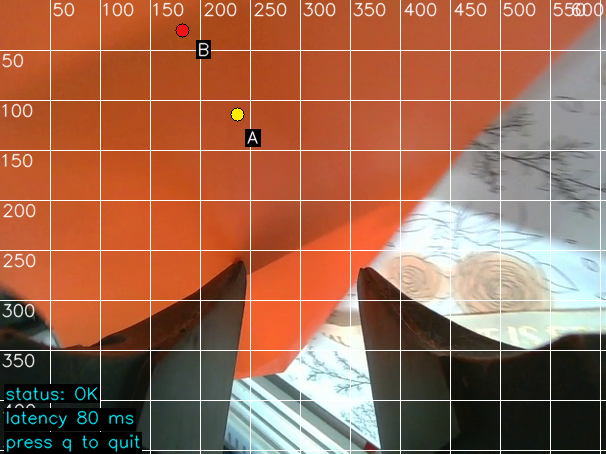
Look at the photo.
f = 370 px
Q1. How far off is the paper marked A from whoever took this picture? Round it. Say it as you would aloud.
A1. five inches

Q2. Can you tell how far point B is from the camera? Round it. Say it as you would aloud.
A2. five inches

